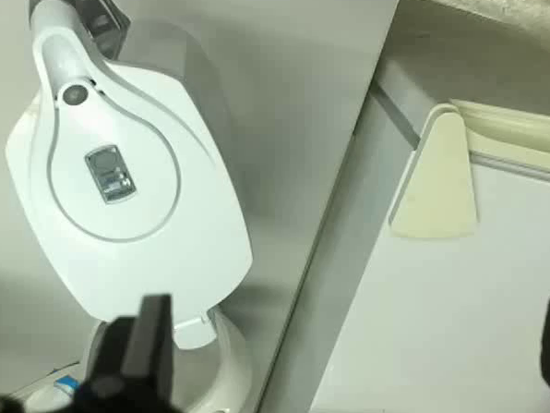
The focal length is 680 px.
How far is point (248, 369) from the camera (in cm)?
69.0
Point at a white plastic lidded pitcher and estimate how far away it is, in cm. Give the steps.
Position in the image: (114, 180)
Opposite edges: (26, 213), (235, 183)
Span in the image = sqrt((235 - 26)**2 + (213 - 183)**2) = 211 px
Physical span ~ 14.5 cm
Depth = focal length * physical span / span in the image = 680 * 14.5 / 211 = 46.7 cm
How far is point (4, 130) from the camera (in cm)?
74.3
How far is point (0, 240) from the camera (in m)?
0.808
